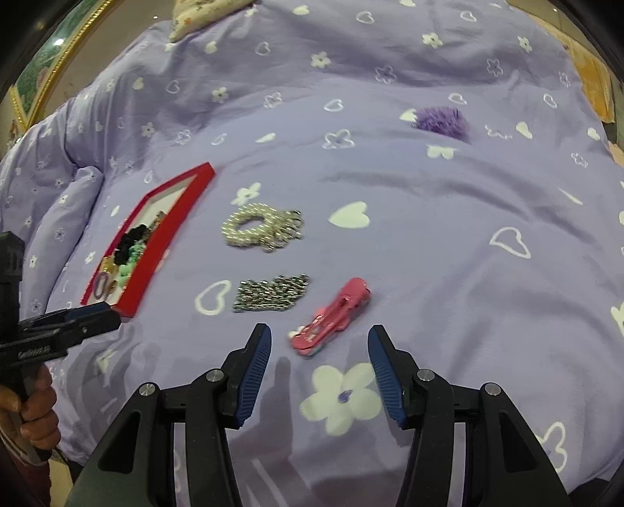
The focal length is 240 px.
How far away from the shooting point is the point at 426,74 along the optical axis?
1.039ft

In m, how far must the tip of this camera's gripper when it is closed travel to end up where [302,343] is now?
0.015

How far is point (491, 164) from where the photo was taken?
0.177 meters

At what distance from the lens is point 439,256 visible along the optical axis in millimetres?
154

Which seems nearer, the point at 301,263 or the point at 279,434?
the point at 279,434

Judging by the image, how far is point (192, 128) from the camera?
0.461 m

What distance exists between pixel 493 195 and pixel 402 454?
0.702 ft

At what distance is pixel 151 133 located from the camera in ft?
1.511

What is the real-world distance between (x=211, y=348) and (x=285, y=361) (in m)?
0.063

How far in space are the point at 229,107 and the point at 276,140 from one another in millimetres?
232

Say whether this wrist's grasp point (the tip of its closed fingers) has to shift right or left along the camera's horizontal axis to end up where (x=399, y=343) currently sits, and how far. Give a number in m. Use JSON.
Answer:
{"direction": "right", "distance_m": 0.045}

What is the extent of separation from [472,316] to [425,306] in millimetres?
31

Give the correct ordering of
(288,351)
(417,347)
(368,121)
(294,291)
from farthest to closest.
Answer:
(368,121) > (294,291) > (288,351) > (417,347)

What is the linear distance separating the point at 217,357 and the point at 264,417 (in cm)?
6.0

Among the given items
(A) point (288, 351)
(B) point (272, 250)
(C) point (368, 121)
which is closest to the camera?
(A) point (288, 351)

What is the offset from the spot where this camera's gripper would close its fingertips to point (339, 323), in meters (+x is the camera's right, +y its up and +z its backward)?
(0.012, 0.003, -0.011)

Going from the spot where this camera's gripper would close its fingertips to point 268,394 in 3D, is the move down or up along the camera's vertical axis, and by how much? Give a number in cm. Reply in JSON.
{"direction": "down", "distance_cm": 3.7}

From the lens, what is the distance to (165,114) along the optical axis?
435mm

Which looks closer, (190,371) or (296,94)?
(190,371)

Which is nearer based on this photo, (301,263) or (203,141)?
(301,263)

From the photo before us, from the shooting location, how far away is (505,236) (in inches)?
5.49

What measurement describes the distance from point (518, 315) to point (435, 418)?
103 millimetres

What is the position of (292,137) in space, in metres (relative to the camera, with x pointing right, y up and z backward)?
(-0.039, 0.206, -0.338)

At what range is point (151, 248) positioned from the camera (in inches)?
9.86

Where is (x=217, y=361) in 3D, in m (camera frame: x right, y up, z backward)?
(-0.070, -0.066, -0.149)

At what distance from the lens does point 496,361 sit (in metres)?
0.097

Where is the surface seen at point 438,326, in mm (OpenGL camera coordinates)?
(70, -34, -122)
